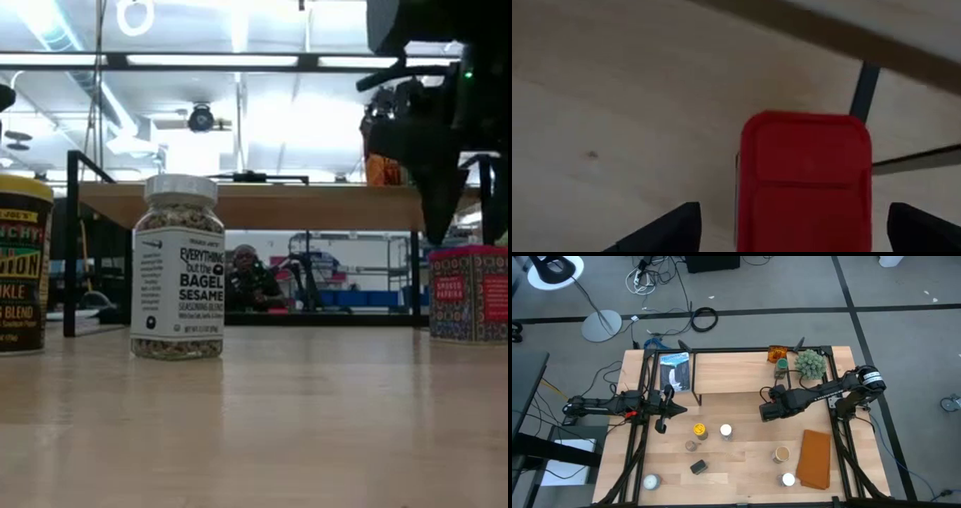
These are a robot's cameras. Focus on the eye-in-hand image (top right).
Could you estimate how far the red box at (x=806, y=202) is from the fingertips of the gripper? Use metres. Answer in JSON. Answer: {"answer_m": 0.007}
